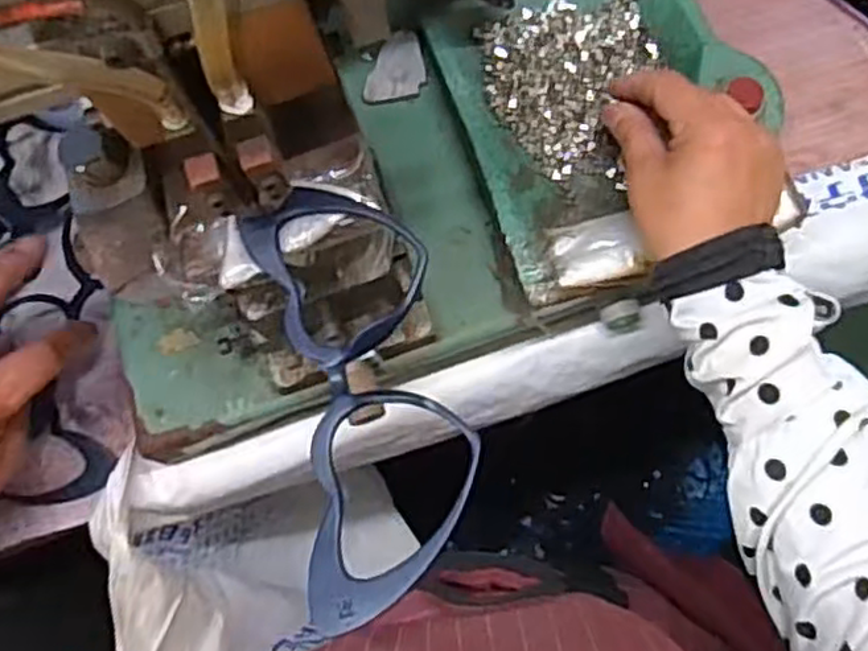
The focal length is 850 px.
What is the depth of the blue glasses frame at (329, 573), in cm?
28.5
